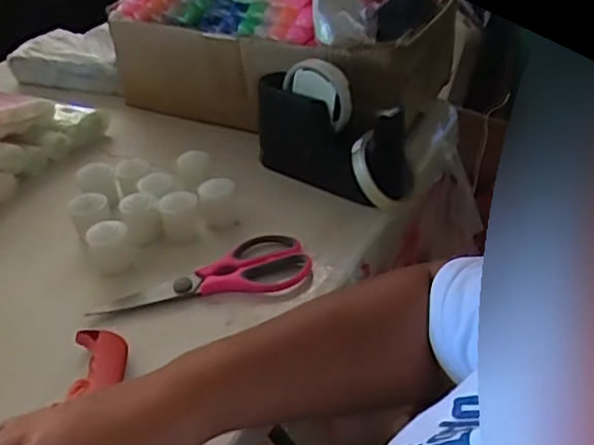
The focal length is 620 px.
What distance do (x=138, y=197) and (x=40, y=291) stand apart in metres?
0.13

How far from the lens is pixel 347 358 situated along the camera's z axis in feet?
1.29

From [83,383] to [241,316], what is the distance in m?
0.14

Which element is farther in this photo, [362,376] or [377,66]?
[377,66]

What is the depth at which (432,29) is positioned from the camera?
760 millimetres

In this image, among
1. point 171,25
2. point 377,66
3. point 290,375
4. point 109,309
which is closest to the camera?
point 290,375

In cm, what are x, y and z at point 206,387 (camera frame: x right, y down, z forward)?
(-5.1, 9.4, 35.3)

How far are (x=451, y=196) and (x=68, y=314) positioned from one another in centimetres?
51.8

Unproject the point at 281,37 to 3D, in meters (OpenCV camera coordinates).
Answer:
(-0.019, -0.219, 0.732)

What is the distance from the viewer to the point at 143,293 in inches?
22.33

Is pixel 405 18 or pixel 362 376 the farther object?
pixel 405 18

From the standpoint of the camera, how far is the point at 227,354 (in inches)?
14.80

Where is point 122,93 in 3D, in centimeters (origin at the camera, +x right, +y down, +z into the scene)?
(-26.2, -19.4, 92.8)

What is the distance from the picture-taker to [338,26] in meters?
0.69

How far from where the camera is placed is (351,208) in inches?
26.40

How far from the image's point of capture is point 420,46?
72.2cm

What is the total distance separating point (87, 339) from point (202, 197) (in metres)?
0.19

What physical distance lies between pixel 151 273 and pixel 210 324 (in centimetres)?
10.1

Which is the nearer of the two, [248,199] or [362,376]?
[362,376]

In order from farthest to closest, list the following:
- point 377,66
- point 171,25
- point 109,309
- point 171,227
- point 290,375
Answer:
point 171,25, point 377,66, point 171,227, point 109,309, point 290,375

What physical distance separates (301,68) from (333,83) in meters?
0.04

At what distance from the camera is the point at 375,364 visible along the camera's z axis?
1.311 ft

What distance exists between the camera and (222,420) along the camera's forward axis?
14.02 inches
